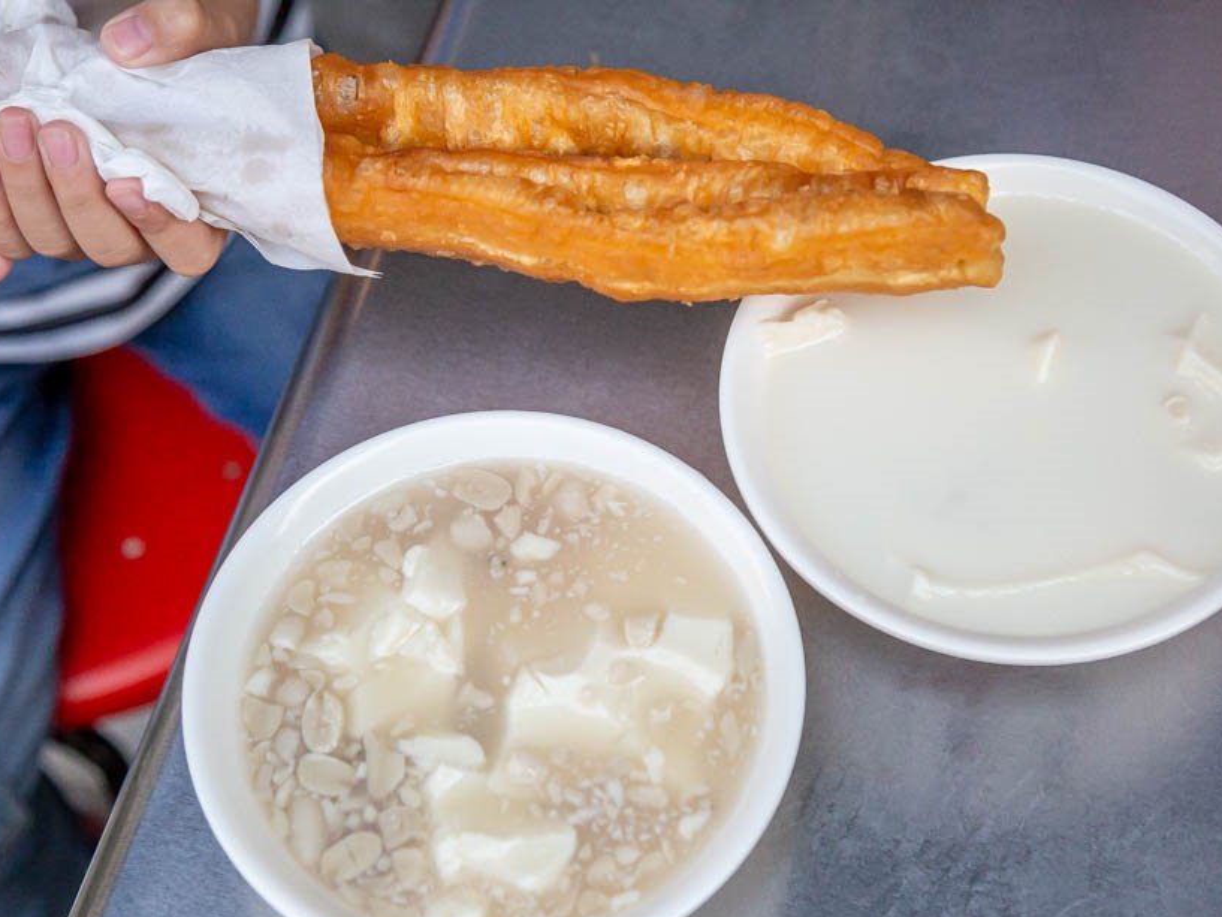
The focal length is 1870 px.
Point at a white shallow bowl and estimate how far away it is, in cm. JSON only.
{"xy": [394, 467], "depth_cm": 50.0}
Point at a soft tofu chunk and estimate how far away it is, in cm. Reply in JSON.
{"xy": [506, 856], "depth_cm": 44.6}
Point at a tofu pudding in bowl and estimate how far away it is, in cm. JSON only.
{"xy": [491, 697], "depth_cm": 47.2}
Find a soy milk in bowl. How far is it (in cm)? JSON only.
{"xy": [1035, 428], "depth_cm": 50.3}
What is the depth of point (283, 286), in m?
0.684
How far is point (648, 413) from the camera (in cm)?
54.3
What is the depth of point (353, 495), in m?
0.498
